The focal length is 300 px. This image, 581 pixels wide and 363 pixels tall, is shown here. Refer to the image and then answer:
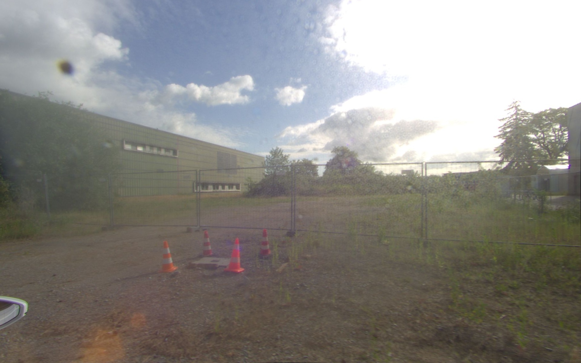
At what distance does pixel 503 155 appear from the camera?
2928 inches

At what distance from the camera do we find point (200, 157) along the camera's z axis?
5558 centimetres

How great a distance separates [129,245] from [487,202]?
23322 mm

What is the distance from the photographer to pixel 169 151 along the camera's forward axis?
158 ft

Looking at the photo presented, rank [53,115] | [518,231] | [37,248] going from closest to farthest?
[37,248] < [518,231] < [53,115]

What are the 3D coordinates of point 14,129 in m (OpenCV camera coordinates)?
(-14.16, -2.83, 15.25)

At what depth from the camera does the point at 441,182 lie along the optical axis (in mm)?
66774

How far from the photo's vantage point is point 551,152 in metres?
70.4

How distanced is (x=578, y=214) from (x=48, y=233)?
18.6 metres

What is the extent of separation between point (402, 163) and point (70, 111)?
2126cm

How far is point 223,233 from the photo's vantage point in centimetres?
891

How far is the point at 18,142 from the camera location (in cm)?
1528

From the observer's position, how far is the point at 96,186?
17.1 m

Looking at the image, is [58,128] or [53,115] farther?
[53,115]

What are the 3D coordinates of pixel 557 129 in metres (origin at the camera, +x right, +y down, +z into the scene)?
(60.12, -12.51, 66.95)

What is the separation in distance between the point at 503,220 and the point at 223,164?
187ft

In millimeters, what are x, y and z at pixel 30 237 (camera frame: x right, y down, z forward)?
(-8009, 1510, 9150)

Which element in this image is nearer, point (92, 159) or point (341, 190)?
point (92, 159)

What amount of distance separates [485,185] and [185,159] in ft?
144

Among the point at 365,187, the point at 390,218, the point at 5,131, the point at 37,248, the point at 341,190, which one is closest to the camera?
the point at 37,248

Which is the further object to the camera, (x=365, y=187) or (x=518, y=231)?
(x=365, y=187)

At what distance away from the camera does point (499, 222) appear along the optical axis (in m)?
10.6

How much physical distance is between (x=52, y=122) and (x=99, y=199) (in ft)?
14.7
